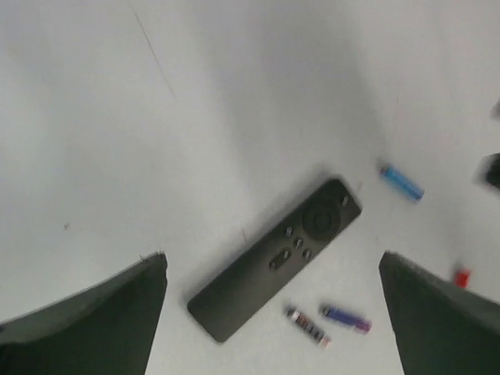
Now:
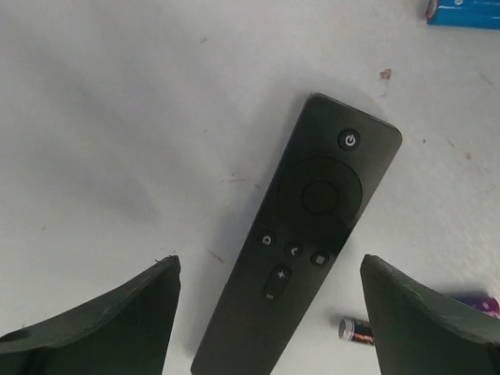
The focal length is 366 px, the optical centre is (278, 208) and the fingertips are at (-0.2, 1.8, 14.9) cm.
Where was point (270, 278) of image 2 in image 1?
[279, 253]
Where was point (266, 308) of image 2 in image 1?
[266, 273]
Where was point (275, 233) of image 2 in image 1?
[294, 229]
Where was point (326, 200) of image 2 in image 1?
[324, 224]
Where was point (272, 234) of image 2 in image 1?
[292, 228]
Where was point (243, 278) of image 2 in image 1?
[268, 244]
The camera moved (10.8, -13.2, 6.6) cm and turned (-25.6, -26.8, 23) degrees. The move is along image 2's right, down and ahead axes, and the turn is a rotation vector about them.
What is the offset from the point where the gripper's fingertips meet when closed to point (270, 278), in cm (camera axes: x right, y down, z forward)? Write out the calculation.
Match in image 1: (279, 253)
Lens distortion: small
Without the rotation = (279, 253) rotated by (25.6, 26.8, -23) degrees = (452, 36)
Parallax in y = 36 - 278 = -242 px
Pixels from centre = 36 - 208 = -172 px
Depth = (focal length * move down - pixels from centre * move ahead) / parallax = (366 * (-13.2) - (-172) * 6.6) / (-242) = (-4831.2 - (-1135.2)) / (-242) = -3696 / (-242) = 15.3 cm
Right of the camera = (x - centre x) * depth / focal length = (270 - 278) * 15.3 / 366 = -0.3 cm
Down from the camera = (y - centre y) * depth / focal length = (278 - 208) * 15.3 / 366 = 2.9 cm
From the fingertips = (right, down, depth) - fingertips = (-0.3, 2.9, 15.3) - (-0.2, 1.8, 14.9) = (-0.1, 1.1, 0.4) cm
If I closed now, would that point be between the fingertips? yes
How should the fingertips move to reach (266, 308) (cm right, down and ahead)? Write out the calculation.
Match in image 1: (266, 273)
Lens distortion: small
Without the rotation = (266, 273) rotated by (25.6, 26.8, -23) degrees = (443, 66)
Parallax in y = 66 - 308 = -242 px
Pixels from centre = 66 - 208 = -142 px
Depth = (focal length * move down - pixels from centre * move ahead) / parallax = (366 * (-13.2) - (-142) * 6.6) / (-242) = (-4831.2 - (-937.2)) / (-242) = -3894 / (-242) = 16.1 cm
Right of the camera = (x - centre x) * depth / focal length = (266 - 278) * 16.1 / 366 = -0.5 cm
Down from the camera = (y - centre y) * depth / focal length = (308 - 208) * 16.1 / 366 = 4.4 cm
From the fingertips = (right, down, depth) - fingertips = (-0.5, 4.4, 16.1) - (-0.2, 1.8, 14.9) = (-0.3, 2.6, 1.2) cm
If I closed now, would that point be between the fingertips? no
